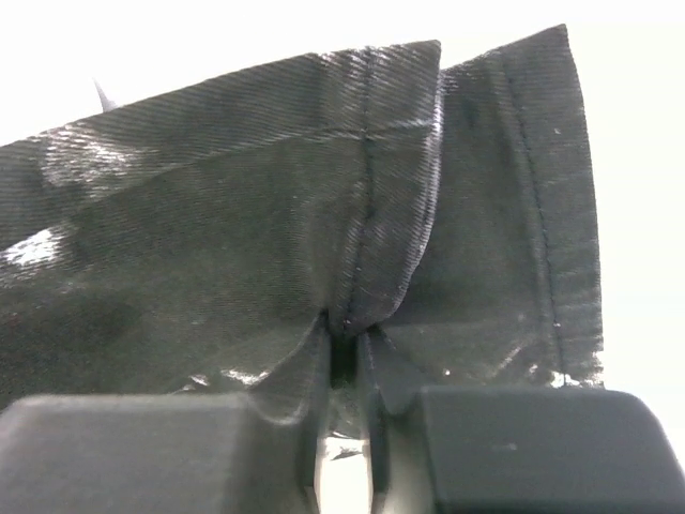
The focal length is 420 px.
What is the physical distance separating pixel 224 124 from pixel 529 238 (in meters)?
0.091

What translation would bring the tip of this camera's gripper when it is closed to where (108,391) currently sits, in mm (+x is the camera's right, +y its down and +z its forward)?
(-85, 25, 4)

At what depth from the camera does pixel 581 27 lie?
0.316ft

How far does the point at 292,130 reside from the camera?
0.109 meters

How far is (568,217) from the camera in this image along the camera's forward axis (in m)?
0.121

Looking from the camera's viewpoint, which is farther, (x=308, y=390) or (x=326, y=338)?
(x=326, y=338)

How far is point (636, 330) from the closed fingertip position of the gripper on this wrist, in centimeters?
11.0

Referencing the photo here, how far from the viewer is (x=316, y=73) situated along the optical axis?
10.1 cm

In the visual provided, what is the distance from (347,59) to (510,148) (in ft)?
0.158

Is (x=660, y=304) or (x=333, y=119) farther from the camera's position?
(x=660, y=304)

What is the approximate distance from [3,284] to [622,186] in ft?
0.612

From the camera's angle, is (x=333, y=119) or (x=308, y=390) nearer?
(x=308, y=390)

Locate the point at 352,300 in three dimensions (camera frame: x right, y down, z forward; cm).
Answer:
(0.1, 1.2, 12.4)

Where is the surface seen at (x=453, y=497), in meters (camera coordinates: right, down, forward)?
(0.008, 0.017, 0.030)

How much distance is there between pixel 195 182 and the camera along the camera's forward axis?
0.117 metres

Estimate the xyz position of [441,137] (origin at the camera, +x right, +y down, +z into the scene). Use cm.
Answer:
(2.5, -3.2, 11.1)

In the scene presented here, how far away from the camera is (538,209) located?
0.118m

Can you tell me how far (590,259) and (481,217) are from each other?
38 millimetres

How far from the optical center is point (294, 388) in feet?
0.272

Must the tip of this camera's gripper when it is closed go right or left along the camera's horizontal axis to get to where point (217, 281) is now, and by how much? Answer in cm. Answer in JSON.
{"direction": "left", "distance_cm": 3.9}

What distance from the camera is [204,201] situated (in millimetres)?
120

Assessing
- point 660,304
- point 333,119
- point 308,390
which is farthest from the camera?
point 660,304

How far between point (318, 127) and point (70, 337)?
10.9 centimetres

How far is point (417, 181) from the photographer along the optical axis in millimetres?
113

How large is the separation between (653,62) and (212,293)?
5.31 inches

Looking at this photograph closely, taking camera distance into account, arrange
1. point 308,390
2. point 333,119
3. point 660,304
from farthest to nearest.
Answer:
1. point 660,304
2. point 333,119
3. point 308,390
